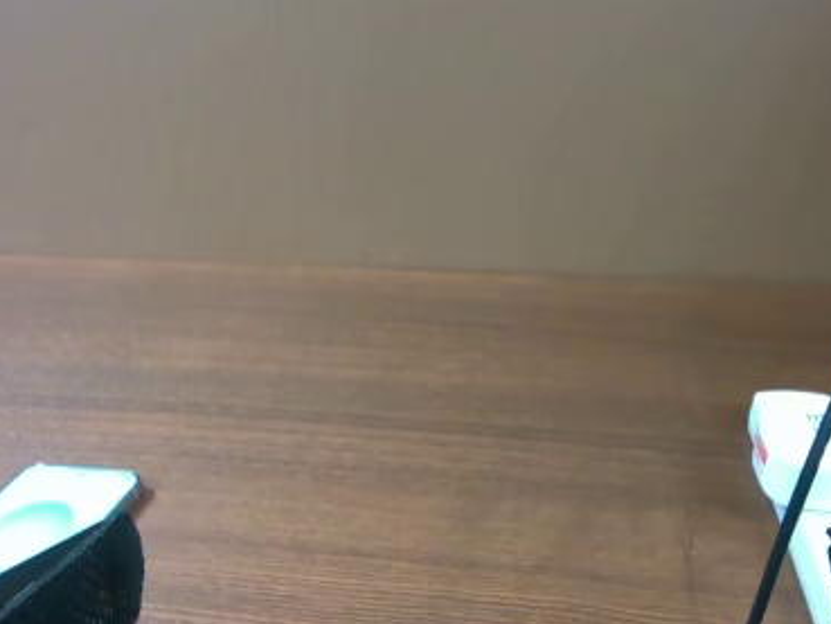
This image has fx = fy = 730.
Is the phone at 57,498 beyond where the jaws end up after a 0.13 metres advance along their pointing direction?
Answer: yes
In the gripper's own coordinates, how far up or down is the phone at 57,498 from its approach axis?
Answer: down by 0.178 metres
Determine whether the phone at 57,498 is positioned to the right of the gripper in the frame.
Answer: no
